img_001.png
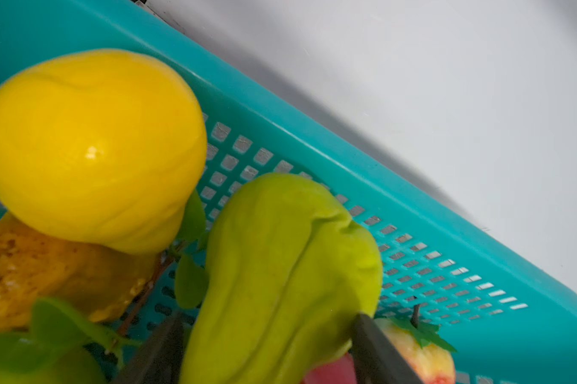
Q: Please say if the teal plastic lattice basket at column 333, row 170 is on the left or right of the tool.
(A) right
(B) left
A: A
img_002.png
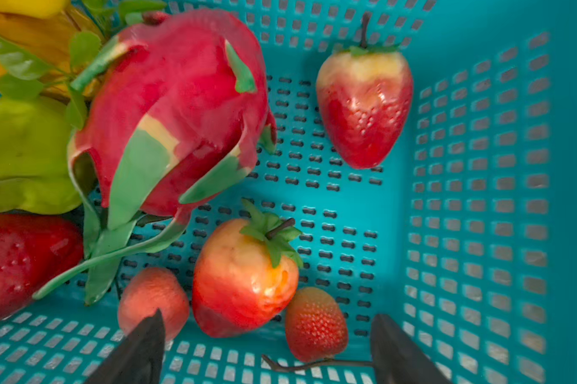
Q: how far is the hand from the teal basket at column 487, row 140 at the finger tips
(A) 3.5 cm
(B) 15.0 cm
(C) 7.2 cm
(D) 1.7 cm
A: B
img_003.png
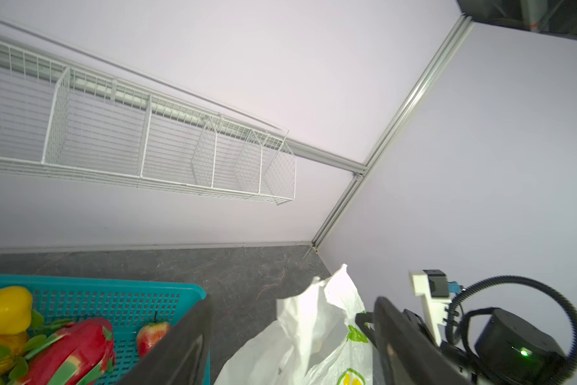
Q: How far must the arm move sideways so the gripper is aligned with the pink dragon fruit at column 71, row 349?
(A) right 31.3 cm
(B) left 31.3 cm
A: B
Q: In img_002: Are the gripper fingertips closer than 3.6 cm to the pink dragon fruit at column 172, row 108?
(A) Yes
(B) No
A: B
